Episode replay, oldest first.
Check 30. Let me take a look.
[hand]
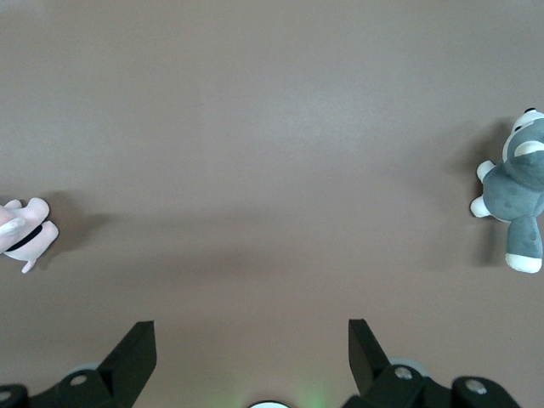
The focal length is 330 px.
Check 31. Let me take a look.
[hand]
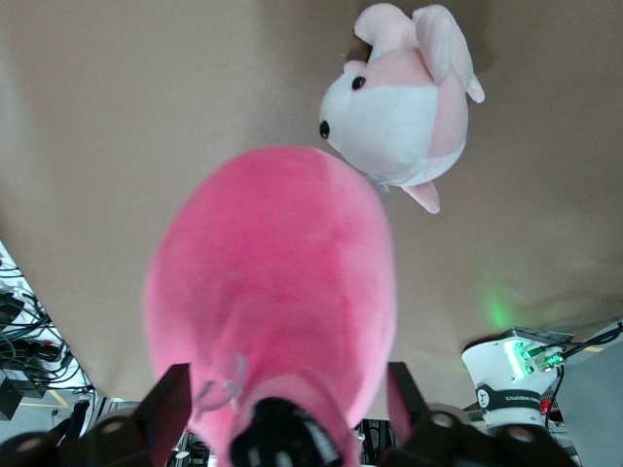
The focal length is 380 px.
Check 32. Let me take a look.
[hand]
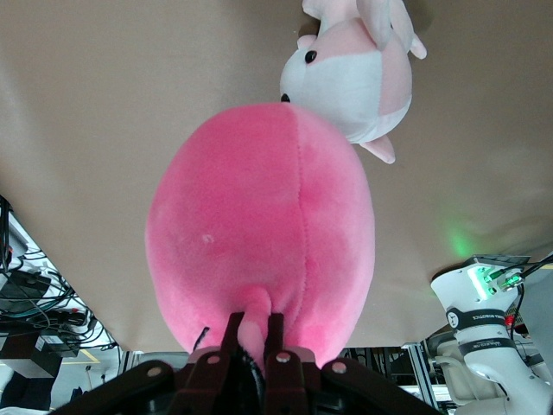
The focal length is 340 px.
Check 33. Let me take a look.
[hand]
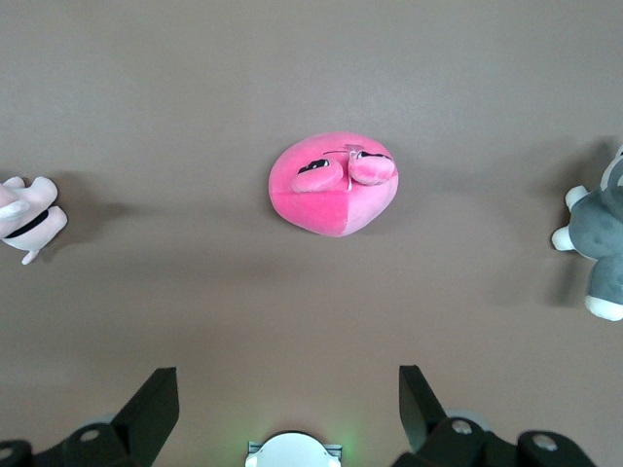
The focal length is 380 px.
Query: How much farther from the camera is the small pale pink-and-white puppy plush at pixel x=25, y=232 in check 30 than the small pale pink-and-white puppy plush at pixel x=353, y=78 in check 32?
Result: 13 inches
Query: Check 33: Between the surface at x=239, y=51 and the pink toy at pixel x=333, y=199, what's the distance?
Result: ~12 inches
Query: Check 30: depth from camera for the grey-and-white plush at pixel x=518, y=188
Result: ~22 inches
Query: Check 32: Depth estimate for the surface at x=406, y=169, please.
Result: ~22 inches
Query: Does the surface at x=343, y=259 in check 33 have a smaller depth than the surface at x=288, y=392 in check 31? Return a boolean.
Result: false
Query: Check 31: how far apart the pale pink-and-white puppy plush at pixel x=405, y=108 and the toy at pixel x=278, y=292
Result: ~6 inches
